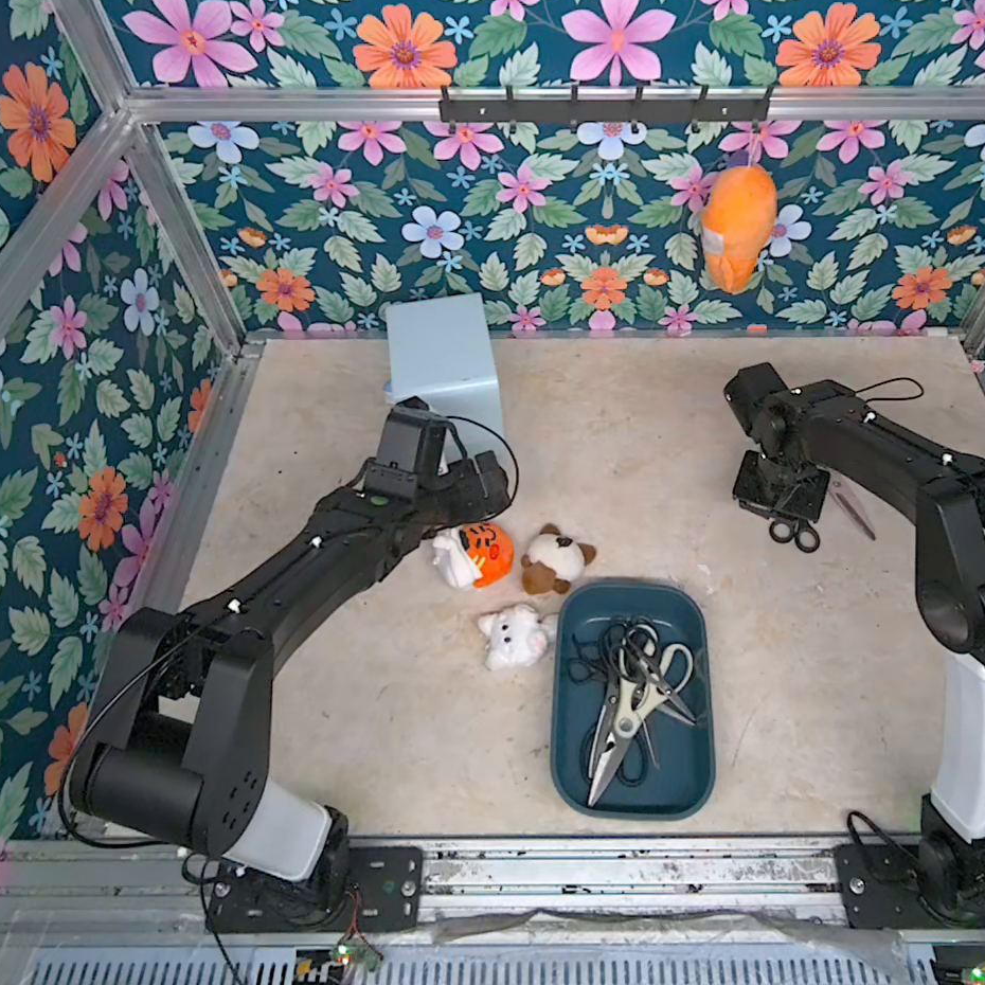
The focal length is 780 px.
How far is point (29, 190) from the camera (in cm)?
82.4
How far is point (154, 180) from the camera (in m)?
1.018
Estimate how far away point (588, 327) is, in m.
1.265
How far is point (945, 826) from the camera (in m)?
0.664
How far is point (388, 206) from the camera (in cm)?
108.9
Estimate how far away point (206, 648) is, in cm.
47.9
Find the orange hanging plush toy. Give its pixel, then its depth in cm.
(740, 204), 98.5 cm
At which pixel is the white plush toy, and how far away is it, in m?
(518, 637), 0.879 m
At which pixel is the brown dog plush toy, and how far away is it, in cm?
(552, 561), 94.6 cm
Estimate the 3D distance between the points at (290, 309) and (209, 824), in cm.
92.1
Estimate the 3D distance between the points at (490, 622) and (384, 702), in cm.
14.6
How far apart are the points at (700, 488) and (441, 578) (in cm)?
36.5
